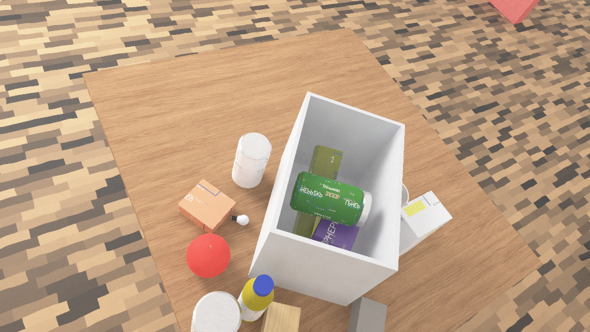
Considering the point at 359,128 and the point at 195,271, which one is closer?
the point at 195,271

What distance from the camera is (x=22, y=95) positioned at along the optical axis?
1.533m

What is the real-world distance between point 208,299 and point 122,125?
0.459 meters

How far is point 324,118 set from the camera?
77.2 centimetres

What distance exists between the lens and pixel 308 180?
2.165ft

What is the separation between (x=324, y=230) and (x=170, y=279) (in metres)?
0.293

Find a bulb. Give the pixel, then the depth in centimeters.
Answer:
(240,219), 77.7 centimeters

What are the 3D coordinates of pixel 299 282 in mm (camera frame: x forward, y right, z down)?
(699, 8, 210)

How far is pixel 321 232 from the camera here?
69.3 cm

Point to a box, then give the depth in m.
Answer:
[207, 206], 0.764 m

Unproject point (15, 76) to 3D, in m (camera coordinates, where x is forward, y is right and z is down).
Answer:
(1.572, -1.136, -0.363)

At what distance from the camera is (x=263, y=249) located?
2.021 feet

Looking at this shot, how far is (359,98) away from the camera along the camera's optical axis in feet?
3.557

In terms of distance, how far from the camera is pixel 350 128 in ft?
2.552

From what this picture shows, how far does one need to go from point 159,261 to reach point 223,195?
0.561ft

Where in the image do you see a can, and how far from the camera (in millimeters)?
[251,159], 745 millimeters

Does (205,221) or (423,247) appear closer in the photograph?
(205,221)

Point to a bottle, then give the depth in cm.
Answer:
(256, 298), 59.2 cm

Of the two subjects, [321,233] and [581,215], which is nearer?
[321,233]

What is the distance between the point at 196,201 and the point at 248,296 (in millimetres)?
244

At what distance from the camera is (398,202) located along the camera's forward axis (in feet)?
2.114
